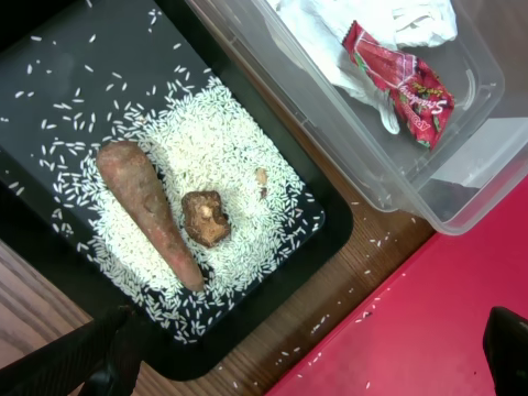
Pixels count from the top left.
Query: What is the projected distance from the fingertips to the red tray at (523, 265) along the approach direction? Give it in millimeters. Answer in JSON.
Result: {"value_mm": 251}
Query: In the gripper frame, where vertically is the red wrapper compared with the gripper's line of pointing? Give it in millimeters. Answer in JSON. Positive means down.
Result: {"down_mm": -33}
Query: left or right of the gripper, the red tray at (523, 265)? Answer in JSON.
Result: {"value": "right"}
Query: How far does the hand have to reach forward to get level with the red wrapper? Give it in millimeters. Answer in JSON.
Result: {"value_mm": 243}
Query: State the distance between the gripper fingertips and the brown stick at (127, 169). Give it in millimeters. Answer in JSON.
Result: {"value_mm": 200}
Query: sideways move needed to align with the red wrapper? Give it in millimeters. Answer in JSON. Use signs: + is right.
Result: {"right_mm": 75}
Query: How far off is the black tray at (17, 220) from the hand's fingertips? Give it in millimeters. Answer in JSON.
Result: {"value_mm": 251}
